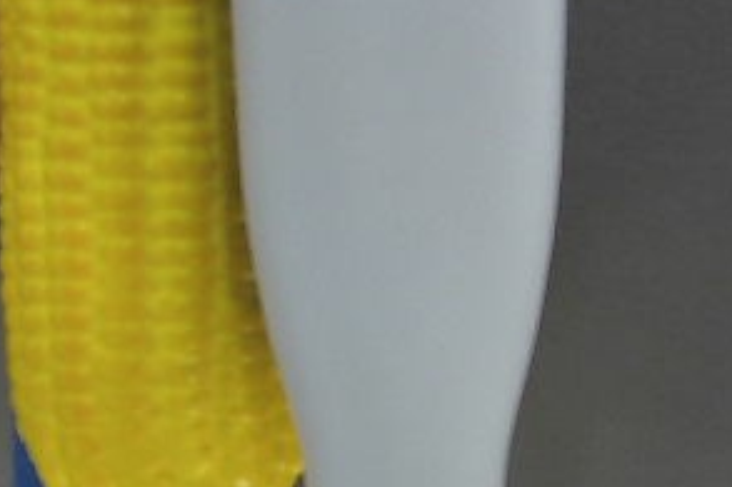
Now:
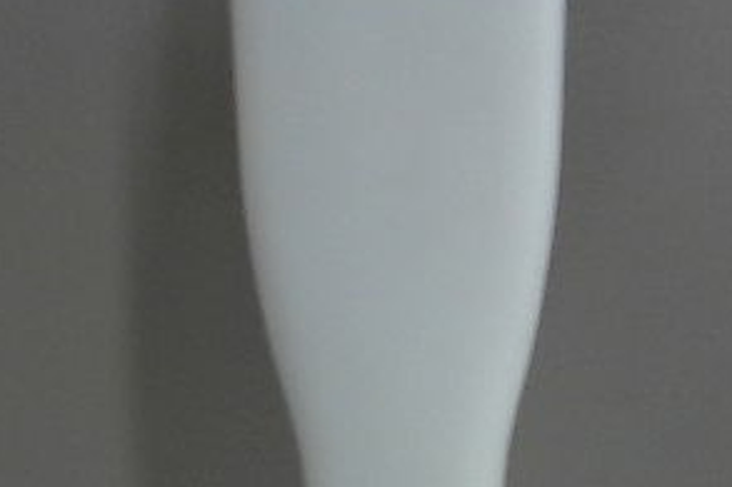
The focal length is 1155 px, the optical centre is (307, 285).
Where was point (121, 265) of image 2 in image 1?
out of view
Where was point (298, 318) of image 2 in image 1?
moved
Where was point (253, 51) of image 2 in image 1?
moved
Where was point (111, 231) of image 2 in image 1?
out of view
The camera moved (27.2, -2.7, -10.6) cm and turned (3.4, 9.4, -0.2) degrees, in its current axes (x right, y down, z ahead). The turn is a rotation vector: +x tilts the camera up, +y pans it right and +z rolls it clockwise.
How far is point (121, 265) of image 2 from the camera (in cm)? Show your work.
In image 1: out of view, so can't triangulate
Depth by eye ≈ 29.1 cm
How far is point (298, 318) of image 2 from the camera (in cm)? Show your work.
In image 1: it moved, so can't triangulate
Depth by eye ≈ 12.9 cm
